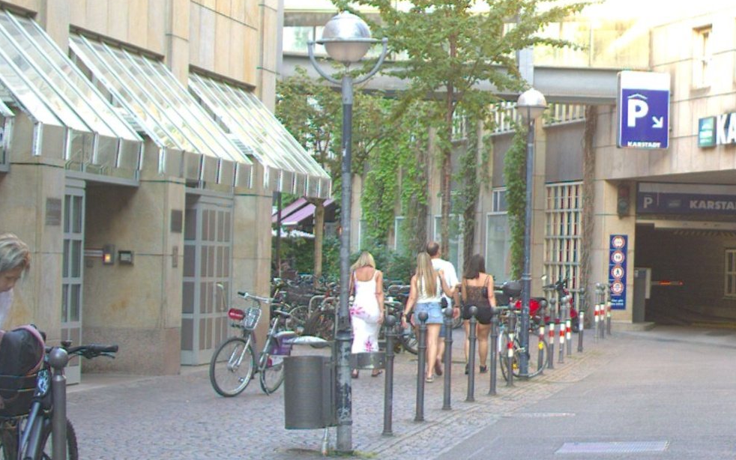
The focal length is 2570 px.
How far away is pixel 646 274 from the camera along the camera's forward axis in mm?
55226

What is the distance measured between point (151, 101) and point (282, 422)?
4931 millimetres

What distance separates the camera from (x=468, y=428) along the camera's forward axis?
79.7 ft

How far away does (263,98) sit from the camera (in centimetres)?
3493

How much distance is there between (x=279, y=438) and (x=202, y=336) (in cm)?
1051

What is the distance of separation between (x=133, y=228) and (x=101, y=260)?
2642 mm

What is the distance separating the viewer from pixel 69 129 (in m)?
22.8

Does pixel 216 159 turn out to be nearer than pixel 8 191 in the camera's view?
No

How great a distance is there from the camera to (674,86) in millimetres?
50689

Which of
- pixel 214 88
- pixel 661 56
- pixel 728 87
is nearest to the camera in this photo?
pixel 214 88

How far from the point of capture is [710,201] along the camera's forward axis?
5516 centimetres

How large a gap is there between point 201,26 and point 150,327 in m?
3.74

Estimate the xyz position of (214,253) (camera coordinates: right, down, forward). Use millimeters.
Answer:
(-2071, 323, 34879)

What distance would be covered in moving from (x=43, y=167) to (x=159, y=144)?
52.9 inches

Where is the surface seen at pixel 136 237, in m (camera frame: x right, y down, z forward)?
(-2.83, 0.10, 31.69)

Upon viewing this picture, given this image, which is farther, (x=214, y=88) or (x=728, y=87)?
(x=728, y=87)

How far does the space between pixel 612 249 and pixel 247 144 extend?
26219 mm

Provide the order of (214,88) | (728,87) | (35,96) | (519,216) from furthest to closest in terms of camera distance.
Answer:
(519,216)
(728,87)
(214,88)
(35,96)

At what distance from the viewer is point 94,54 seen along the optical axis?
27.9 meters

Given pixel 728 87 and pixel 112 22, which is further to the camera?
pixel 728 87

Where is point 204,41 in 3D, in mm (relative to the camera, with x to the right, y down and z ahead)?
(-2015, -2308, 31944)

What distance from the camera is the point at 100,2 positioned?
2770cm

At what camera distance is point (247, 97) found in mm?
33892
